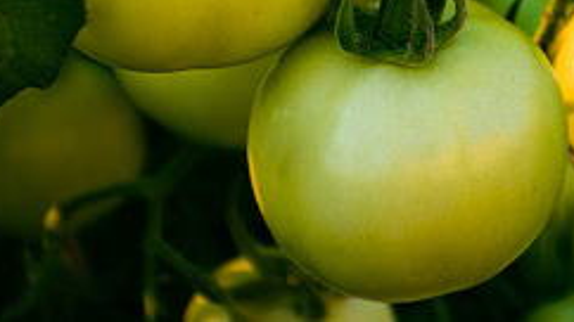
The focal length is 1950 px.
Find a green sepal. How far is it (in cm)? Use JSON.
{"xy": [418, 5], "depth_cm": 36.1}
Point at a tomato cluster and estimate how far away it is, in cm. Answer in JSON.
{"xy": [437, 117], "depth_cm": 35.8}
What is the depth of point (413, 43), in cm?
36.2
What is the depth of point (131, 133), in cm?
47.2
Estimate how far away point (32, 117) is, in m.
0.45
